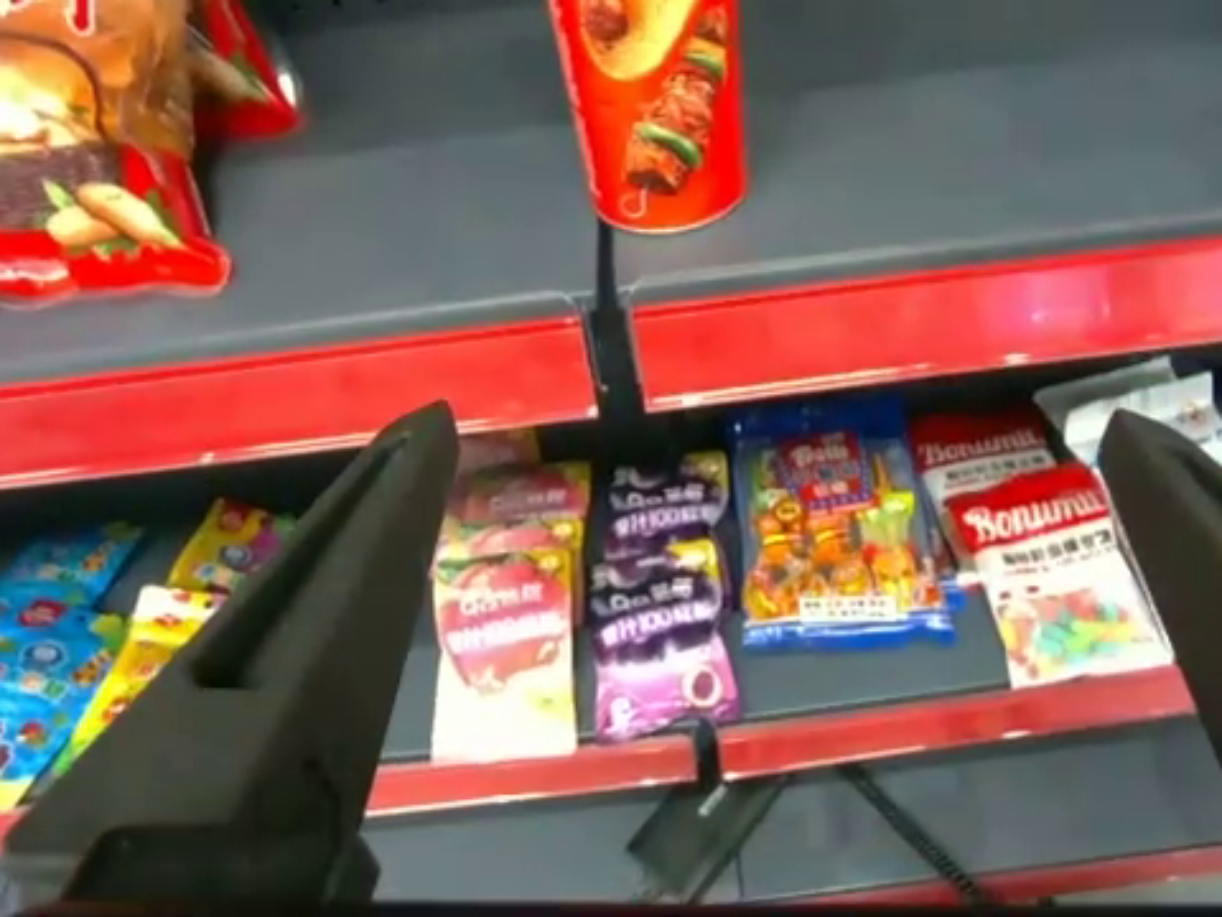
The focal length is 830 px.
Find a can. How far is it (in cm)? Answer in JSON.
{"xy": [647, 49], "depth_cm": 28.2}
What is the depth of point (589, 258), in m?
0.326
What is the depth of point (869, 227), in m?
0.318
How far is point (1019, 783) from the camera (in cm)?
98.1
